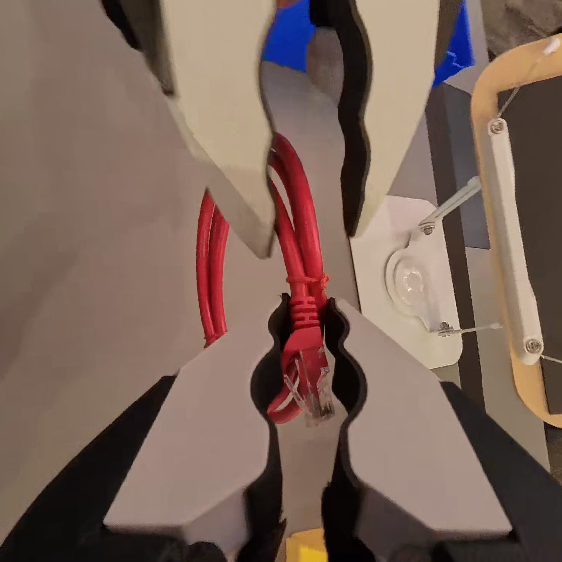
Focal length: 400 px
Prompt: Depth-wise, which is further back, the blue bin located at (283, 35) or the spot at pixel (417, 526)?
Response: the blue bin located at (283, 35)

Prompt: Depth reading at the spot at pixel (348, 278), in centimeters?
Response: 47.0cm

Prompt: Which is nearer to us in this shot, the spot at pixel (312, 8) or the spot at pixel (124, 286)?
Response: the spot at pixel (312, 8)

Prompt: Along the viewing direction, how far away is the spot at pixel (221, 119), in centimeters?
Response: 11.6cm

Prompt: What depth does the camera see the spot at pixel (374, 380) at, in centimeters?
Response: 9.1cm

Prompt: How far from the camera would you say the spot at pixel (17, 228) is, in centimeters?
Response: 33.0cm

